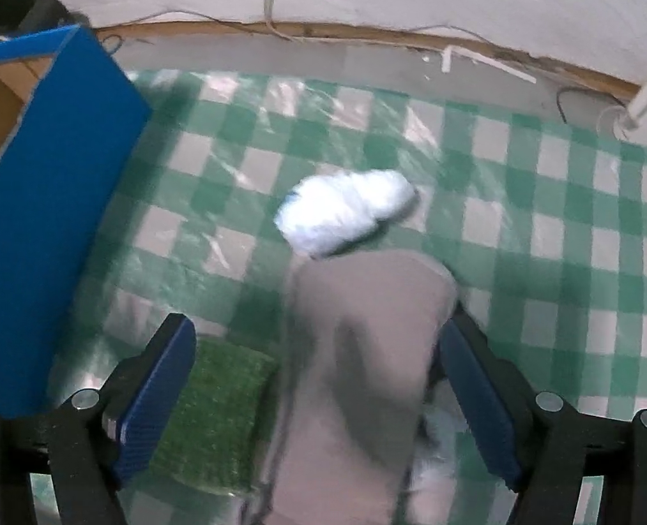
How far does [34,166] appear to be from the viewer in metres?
0.20

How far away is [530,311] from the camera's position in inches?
10.49

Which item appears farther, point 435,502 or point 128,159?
point 128,159

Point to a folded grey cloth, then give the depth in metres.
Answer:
(353, 380), 0.203 metres

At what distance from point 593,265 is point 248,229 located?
10.94 inches

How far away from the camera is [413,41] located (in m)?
0.77

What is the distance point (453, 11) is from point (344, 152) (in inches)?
25.06

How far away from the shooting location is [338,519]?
0.532 ft

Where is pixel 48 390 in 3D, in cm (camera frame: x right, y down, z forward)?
(-21.1, 10.6, 24.1)

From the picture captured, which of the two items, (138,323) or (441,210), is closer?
(138,323)

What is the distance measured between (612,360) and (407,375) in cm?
19.6

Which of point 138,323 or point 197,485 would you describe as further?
point 138,323

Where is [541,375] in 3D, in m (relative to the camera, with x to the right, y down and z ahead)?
(0.160, 0.087, 0.252)

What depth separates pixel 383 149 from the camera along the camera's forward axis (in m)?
0.29

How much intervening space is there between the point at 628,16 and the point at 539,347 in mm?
793

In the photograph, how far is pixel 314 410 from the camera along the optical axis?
206 mm

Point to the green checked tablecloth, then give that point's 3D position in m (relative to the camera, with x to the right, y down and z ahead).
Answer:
(590,253), at (0.219, -0.001, 0.271)

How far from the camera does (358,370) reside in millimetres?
204

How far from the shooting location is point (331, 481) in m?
0.17
